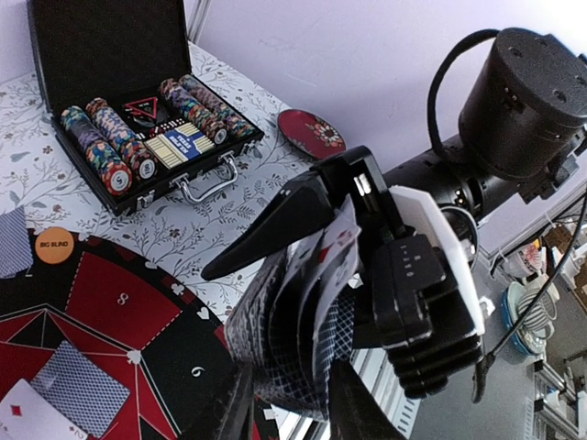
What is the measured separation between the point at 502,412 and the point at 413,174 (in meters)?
0.58

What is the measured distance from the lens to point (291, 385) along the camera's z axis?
0.258ft

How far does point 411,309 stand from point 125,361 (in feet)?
0.98

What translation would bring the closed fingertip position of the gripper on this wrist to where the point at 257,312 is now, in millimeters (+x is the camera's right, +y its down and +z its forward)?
(-11, -20, 5)

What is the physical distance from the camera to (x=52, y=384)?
0.21 meters

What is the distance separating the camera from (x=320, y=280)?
97mm

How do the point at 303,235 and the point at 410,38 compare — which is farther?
the point at 410,38

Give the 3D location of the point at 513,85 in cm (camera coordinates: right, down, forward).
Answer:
(9.1, -5.3, 9.8)

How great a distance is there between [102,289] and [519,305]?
0.83 meters

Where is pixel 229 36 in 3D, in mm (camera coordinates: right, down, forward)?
(-163, -482, 733)

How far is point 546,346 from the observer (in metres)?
0.57

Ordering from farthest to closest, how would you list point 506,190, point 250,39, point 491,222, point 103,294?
point 250,39
point 491,222
point 103,294
point 506,190

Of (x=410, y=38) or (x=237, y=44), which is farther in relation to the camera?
(x=237, y=44)

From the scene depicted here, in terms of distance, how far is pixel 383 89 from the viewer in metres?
0.64

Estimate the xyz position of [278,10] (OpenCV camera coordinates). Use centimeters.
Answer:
(-2.9, -49.4, 64.1)

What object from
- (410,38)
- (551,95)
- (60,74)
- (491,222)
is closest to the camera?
(551,95)

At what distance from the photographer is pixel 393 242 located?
10.8cm

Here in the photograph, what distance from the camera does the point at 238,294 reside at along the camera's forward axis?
36.7 cm

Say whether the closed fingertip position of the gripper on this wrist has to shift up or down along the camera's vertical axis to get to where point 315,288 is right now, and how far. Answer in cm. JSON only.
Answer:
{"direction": "up", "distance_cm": 2.9}

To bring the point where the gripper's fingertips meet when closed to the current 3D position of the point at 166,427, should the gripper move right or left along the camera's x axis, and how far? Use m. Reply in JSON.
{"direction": "left", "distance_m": 0.120}

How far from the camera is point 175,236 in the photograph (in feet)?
1.24

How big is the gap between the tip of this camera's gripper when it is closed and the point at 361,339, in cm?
6.8

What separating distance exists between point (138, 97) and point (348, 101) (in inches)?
18.15

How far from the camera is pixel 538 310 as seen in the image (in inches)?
21.08

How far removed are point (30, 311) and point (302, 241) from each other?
301mm

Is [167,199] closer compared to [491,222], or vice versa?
[167,199]

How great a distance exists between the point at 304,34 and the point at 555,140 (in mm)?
680
